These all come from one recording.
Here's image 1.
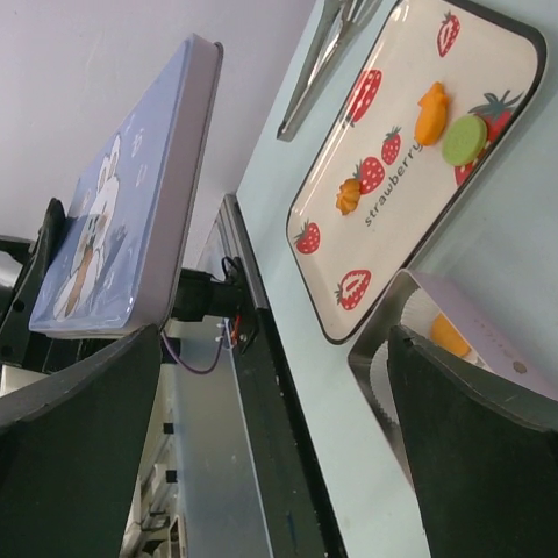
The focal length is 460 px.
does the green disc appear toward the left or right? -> right
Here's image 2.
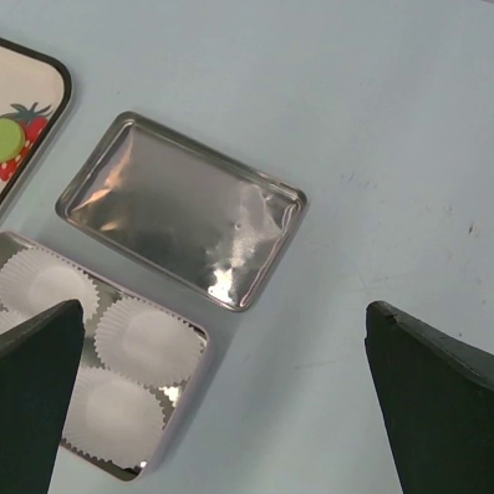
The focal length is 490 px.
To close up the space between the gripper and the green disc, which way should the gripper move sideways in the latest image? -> left
